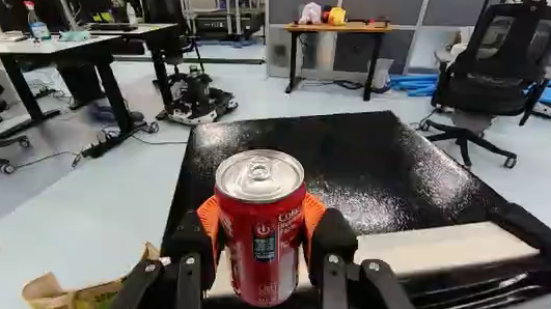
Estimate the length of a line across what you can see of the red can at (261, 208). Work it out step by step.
Real size ≈ 12.1 cm
Edge pixels: (256, 149), (270, 305)
Size in the image = sqrt((270 - 256)^2 + (305 - 149)^2) = 157 px
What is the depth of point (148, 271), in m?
0.121
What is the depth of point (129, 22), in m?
2.045
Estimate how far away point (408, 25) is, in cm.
266.7
